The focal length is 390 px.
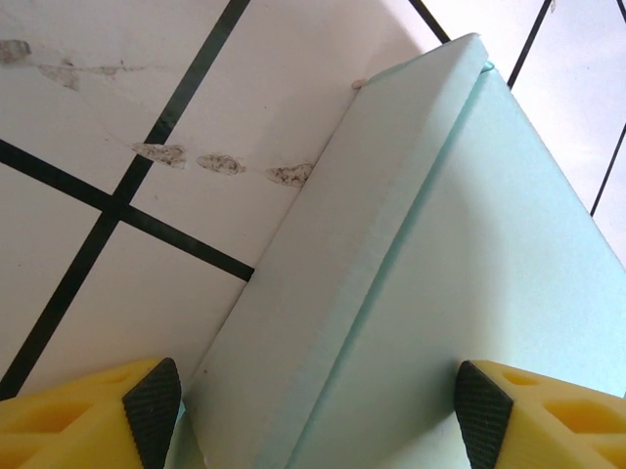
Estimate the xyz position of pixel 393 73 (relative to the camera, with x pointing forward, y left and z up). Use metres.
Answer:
(0.103, -0.022, 0.044)

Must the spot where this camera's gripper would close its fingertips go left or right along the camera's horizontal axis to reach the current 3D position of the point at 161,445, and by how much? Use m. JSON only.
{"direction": "left", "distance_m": 0.035}

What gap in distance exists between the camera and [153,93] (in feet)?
0.282

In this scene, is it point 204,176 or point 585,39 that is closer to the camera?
point 204,176

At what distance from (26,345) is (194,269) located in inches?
1.46

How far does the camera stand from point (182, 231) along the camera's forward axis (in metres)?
0.093

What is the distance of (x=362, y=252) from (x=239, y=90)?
0.174 feet

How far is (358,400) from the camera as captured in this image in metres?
0.078

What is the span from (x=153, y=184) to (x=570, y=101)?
18.9cm

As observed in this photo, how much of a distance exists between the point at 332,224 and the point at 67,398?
61 mm

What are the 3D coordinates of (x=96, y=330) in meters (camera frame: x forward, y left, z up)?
(0.086, 0.048, -0.021)

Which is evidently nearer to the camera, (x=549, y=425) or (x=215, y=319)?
(x=549, y=425)

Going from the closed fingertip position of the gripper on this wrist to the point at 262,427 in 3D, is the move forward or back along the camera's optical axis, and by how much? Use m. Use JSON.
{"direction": "back", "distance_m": 0.025}

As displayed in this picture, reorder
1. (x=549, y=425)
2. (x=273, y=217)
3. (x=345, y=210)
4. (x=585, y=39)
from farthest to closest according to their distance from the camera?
1. (x=585, y=39)
2. (x=273, y=217)
3. (x=345, y=210)
4. (x=549, y=425)

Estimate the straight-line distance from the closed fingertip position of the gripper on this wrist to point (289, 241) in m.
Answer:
0.034

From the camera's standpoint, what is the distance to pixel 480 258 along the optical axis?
9.2cm

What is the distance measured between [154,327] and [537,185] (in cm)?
10.3

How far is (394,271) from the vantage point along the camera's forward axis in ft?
0.260

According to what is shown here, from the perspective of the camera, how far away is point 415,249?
8.1cm

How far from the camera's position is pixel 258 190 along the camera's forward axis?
0.102m

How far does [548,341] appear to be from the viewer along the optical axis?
0.368 ft

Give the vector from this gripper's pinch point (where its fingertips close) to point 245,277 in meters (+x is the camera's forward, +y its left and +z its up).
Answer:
(0.010, 0.019, 0.023)

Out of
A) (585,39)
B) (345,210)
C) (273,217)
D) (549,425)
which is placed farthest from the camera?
(585,39)

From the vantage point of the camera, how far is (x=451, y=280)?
3.48 inches

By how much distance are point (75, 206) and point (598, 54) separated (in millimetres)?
231

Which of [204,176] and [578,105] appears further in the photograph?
[578,105]

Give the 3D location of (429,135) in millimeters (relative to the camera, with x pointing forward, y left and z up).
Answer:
(80, -25, 21)
